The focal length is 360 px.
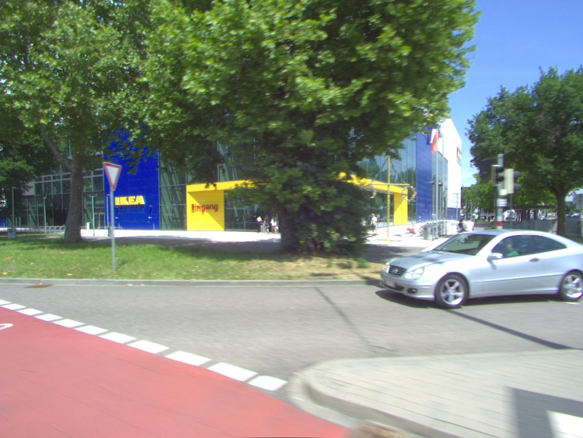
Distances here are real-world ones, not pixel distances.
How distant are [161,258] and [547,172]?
72.5 feet

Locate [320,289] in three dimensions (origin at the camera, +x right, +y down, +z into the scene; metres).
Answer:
(0.69, 1.61, 8.44)

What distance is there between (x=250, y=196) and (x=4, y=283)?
22.5ft

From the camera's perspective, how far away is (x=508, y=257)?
6753mm

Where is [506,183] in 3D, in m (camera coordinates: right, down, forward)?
(6.71, -1.07, 11.38)

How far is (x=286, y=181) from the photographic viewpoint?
432 inches

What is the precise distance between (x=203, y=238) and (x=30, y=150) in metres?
30.7

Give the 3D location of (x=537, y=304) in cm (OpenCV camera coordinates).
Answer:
(474, 159, 702)

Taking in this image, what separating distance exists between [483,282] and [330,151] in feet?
21.6

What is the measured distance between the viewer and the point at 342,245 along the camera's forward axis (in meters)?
13.3

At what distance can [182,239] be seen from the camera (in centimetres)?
3025

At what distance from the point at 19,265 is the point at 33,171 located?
1501 inches

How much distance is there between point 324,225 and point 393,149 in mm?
3256

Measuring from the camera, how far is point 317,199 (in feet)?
38.4

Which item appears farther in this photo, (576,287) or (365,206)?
(365,206)

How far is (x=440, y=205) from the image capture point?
29431 mm

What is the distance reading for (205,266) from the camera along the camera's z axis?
1062 centimetres

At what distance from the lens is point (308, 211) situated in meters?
12.8

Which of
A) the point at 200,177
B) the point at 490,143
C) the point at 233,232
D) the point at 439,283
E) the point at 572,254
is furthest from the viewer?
the point at 233,232

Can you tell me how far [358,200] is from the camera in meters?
12.9

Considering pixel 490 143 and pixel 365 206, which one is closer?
pixel 365 206

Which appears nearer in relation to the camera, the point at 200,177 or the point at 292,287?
the point at 292,287

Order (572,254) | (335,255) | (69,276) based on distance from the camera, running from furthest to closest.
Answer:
1. (335,255)
2. (69,276)
3. (572,254)
